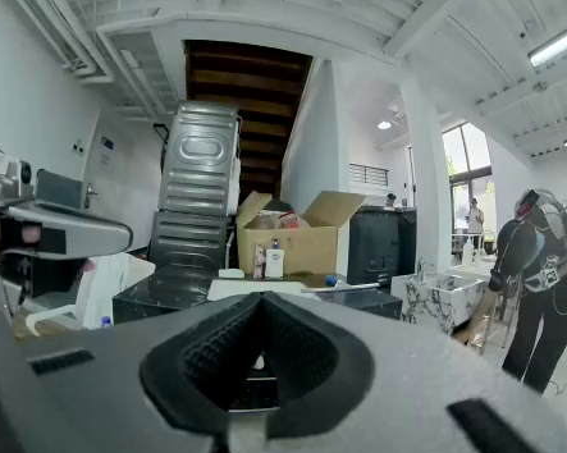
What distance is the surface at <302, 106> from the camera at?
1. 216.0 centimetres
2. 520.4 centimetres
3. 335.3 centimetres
1.
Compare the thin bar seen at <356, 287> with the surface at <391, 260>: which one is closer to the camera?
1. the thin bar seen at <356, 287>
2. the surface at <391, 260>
1.
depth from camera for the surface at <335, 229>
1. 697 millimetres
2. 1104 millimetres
2.
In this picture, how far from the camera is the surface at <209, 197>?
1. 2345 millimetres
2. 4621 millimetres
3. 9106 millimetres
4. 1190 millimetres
4.
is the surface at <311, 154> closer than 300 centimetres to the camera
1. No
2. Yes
2.
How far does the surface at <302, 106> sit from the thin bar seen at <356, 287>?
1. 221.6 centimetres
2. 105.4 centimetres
1.
